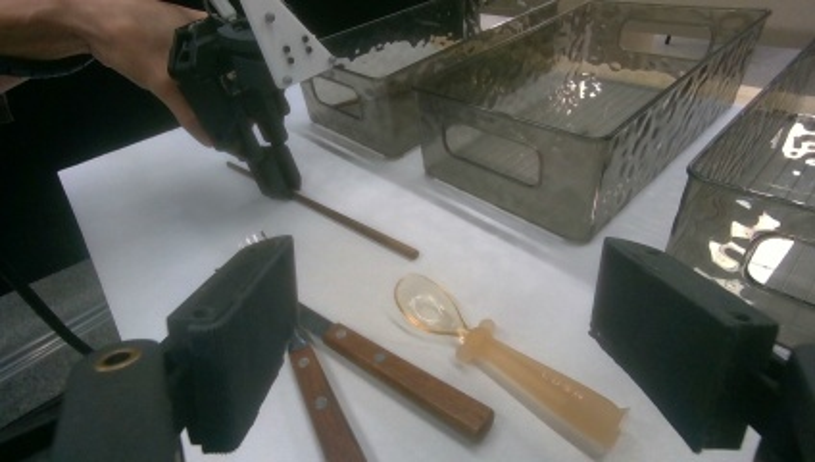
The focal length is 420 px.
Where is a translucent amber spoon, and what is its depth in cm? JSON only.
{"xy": [573, 409], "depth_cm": 17.8}
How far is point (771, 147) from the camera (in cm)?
31.5
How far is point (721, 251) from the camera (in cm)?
19.2
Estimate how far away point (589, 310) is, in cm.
23.0
